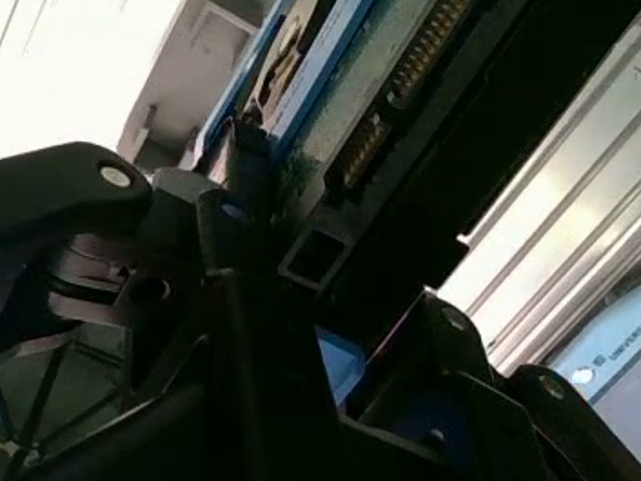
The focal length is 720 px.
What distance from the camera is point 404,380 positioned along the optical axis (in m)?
0.12

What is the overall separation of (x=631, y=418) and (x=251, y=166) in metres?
0.59

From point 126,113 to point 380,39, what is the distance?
418 mm

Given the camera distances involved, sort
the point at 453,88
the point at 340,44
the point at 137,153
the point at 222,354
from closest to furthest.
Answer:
1. the point at 222,354
2. the point at 453,88
3. the point at 340,44
4. the point at 137,153

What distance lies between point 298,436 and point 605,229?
0.56 metres

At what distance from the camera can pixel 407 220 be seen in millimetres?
116

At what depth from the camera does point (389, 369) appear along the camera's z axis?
124mm

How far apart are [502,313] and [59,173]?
0.56m

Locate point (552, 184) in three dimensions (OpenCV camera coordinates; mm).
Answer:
(175, -43, 562)

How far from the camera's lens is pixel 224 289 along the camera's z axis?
93 millimetres

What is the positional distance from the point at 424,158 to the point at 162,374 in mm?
50

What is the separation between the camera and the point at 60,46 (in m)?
0.48

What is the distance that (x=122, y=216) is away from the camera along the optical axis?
10.5 centimetres

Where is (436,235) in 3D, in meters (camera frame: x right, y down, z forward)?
(0.018, -0.001, 0.117)

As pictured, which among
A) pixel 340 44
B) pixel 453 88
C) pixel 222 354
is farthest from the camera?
pixel 340 44

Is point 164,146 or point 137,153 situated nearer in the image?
point 137,153

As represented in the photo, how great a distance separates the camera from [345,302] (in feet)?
0.40

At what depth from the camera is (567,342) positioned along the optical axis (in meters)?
0.64

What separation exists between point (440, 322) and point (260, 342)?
0.05 metres

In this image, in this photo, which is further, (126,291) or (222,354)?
(126,291)

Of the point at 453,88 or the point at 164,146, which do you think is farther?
the point at 164,146

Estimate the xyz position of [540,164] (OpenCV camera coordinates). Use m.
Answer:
(0.163, -0.057, 0.553)

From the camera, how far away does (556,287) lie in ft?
2.00
